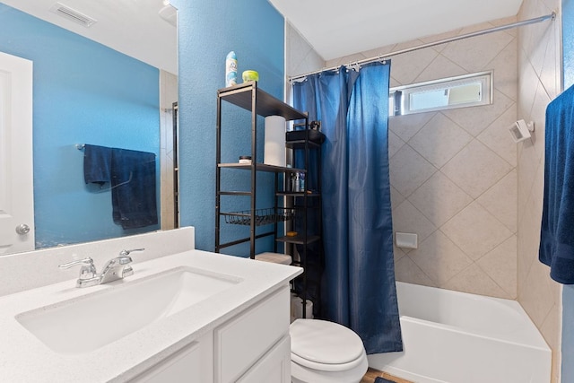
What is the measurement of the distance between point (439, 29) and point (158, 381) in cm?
268

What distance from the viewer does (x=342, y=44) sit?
2238 mm

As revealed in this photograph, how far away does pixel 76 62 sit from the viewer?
821mm

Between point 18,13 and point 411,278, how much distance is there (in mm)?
2638

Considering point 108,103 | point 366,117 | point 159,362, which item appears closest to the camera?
point 159,362

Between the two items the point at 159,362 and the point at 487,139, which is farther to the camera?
the point at 487,139

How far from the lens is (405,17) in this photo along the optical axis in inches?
74.0

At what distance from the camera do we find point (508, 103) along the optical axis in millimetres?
1888

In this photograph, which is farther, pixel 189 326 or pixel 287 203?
pixel 287 203

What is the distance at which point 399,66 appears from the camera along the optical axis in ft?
7.34

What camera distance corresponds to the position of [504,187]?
6.27ft

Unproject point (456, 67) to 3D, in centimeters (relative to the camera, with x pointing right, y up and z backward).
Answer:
(134, 98, -204)

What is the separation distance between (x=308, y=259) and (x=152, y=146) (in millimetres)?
1281

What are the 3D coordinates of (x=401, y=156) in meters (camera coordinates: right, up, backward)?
(0.99, 0.30, -2.24)

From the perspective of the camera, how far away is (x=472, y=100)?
2.03m

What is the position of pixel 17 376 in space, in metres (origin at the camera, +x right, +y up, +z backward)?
(-0.41, -0.28, -0.39)

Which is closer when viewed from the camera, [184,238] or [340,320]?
[184,238]

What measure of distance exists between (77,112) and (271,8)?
58.4 inches

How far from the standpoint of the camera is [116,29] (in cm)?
94

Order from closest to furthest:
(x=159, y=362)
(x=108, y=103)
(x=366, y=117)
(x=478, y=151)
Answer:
(x=159, y=362)
(x=108, y=103)
(x=366, y=117)
(x=478, y=151)

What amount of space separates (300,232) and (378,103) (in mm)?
1034

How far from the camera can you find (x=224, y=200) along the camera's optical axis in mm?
1403

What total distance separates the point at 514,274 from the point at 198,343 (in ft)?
7.52
